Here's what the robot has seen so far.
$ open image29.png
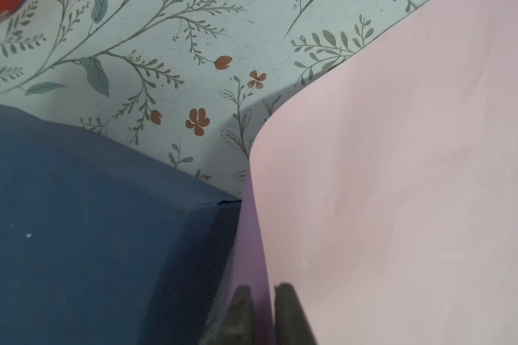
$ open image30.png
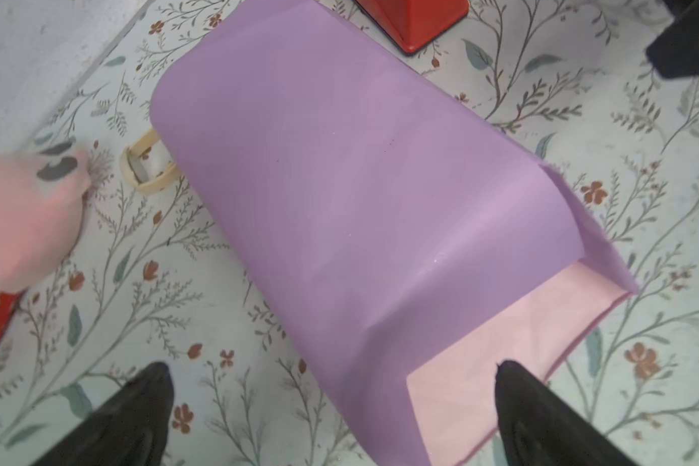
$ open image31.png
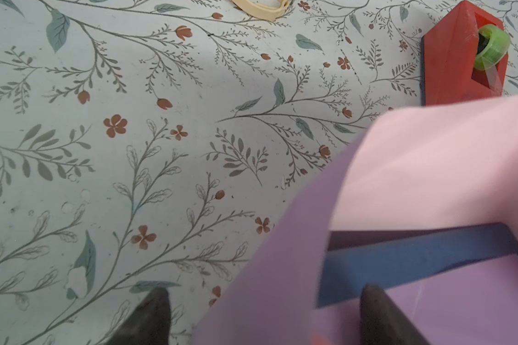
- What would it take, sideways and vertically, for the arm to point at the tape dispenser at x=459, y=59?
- 20.6 cm to the right, then 0.2 cm up
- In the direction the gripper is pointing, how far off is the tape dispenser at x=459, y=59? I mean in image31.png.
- 25.5 cm
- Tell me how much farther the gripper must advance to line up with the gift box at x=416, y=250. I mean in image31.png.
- 2.2 cm
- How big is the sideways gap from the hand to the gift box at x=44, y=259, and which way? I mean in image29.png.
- 8.7 cm to the left
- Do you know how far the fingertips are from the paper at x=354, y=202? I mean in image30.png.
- 8.3 cm
